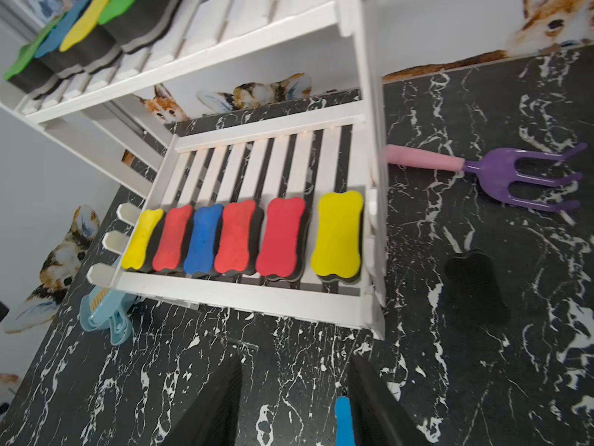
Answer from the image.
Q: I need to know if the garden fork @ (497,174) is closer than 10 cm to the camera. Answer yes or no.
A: no
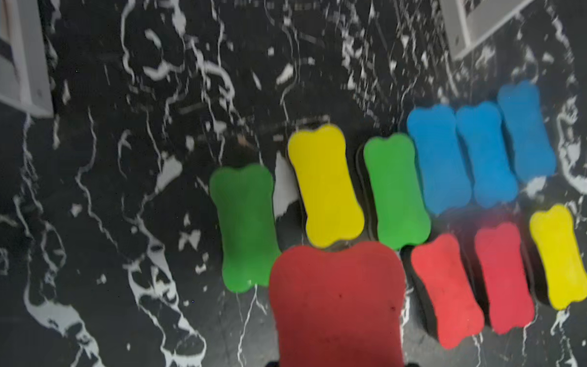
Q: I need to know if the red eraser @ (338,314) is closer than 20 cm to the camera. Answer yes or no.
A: yes
